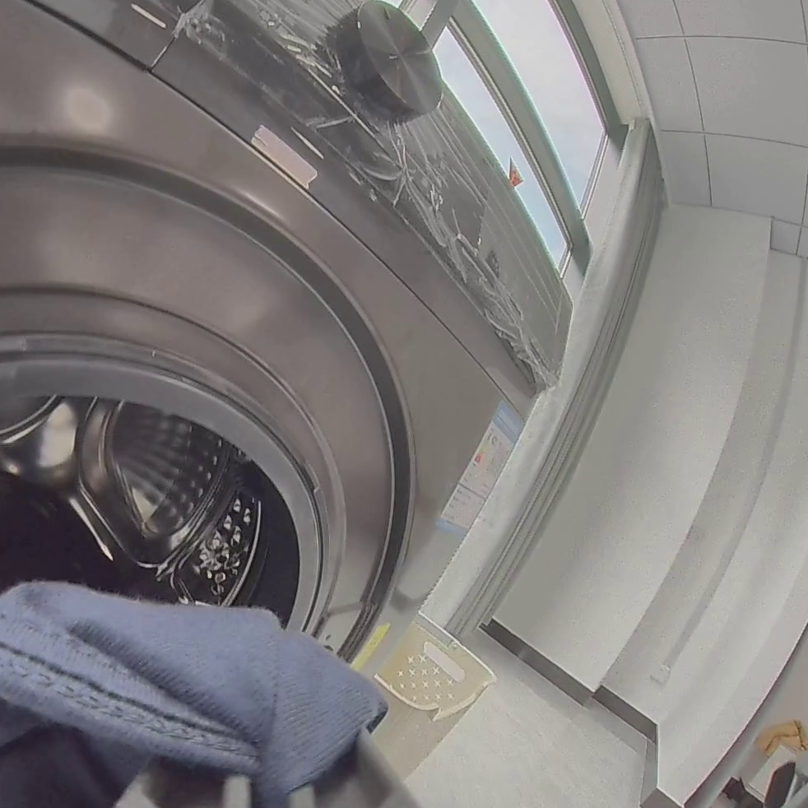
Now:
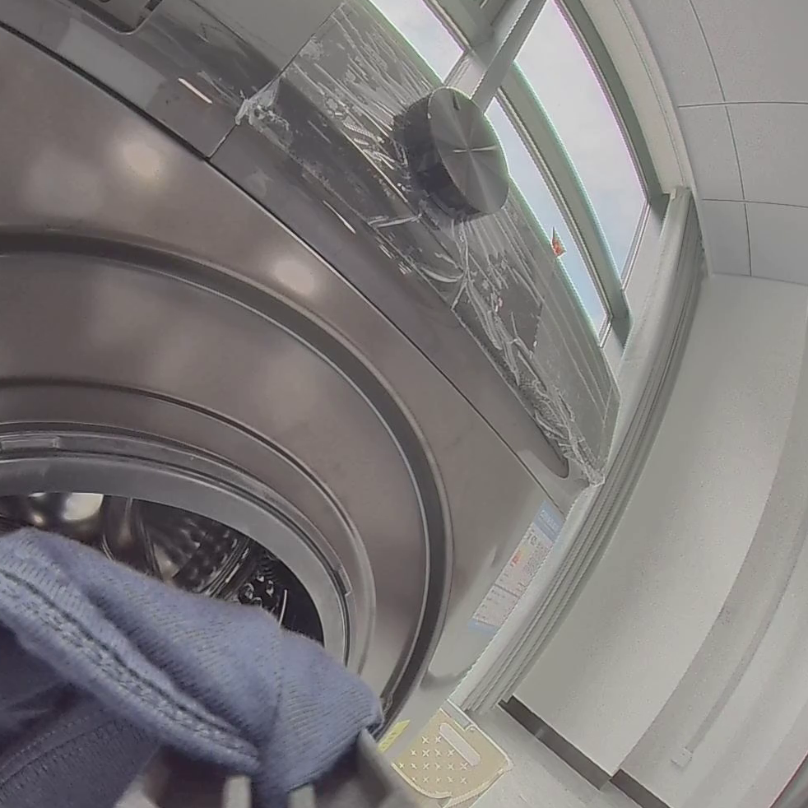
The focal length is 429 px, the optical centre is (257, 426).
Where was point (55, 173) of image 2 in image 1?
[8, 92]
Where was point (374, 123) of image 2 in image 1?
[308, 32]
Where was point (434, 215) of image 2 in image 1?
[370, 116]
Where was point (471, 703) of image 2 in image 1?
[453, 626]
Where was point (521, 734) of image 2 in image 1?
[503, 655]
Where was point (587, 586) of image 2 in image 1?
[556, 509]
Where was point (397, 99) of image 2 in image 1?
[329, 11]
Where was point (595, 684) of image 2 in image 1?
[570, 602]
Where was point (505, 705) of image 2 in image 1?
[486, 628]
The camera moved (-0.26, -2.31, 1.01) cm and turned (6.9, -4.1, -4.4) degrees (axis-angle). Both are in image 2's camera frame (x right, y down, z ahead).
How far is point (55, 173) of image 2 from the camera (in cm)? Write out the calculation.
Match in image 1: (8, 92)
Lens distortion: too large to triangulate
Estimated depth ≈ 11.4 cm
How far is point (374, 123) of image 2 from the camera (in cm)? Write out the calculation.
Match in image 1: (308, 32)
Lens distortion: too large to triangulate
Estimated depth ≈ 14.2 cm
